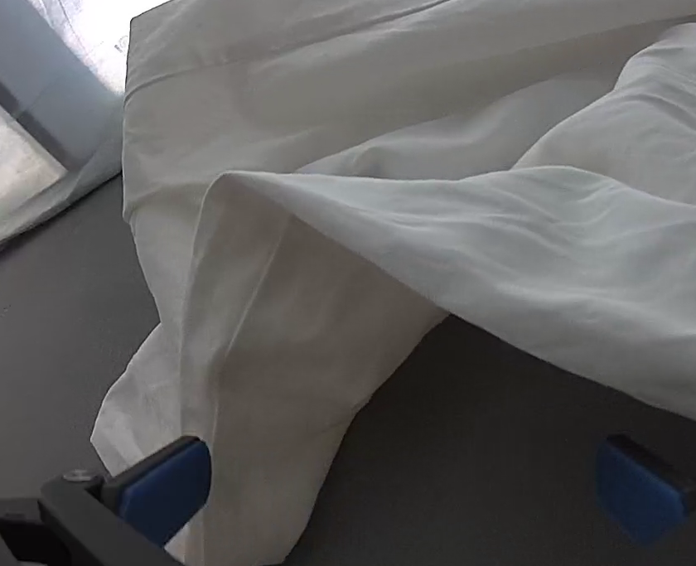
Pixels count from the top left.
What's nearer the camera in this picture, pixel (x=94, y=360) or pixel (x=556, y=486)? Answer: Pixel (x=556, y=486).
Which has the lower depth value, pixel (x=118, y=191) or pixel (x=120, y=345)? Answer: Pixel (x=120, y=345).
What's the distance to pixel (x=447, y=387) from the camera position in centimetres? A rough figure will do. Answer: Approx. 22 centimetres.
Depth estimate for pixel (x=440, y=441), please. Use centimetres. A rough figure will do. Answer: Approx. 21 centimetres.
Find the distance between pixel (x=28, y=354) and the camera. Use centimetres. A rough figure will do. Answer: Approx. 38 centimetres.
I'd like to know the distance between pixel (x=440, y=441) and pixel (x=556, y=486). Use centimetres. A rough figure will do. Answer: Approx. 5 centimetres.
